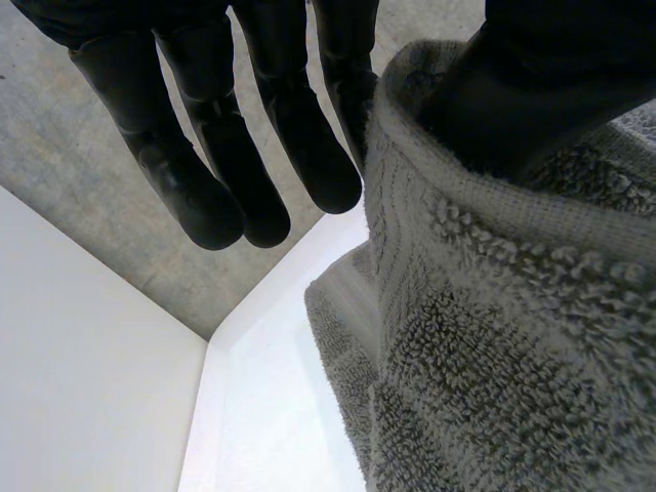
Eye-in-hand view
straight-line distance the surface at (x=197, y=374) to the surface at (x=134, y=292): 17.1 cm.
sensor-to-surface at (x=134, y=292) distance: 63.3 cm.
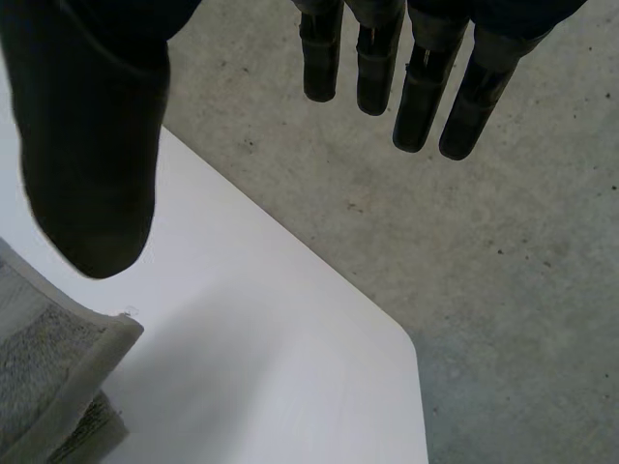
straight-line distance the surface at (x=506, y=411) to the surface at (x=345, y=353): 41.8 cm.
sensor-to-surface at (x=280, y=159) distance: 64.9 cm.
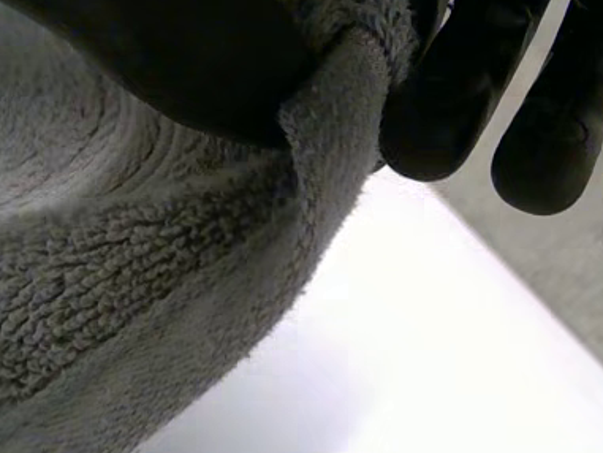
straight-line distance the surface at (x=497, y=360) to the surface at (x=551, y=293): 15.6 cm.
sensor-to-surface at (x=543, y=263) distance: 65.2 cm.
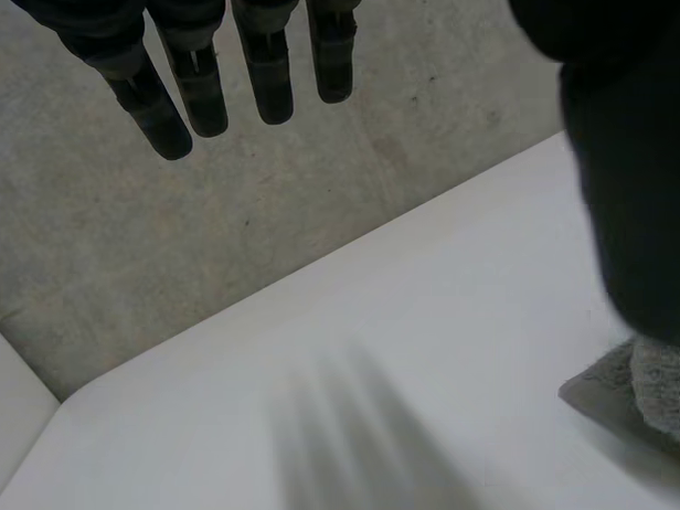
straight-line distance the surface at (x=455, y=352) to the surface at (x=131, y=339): 50.4 cm.
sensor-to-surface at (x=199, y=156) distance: 60.0 cm.
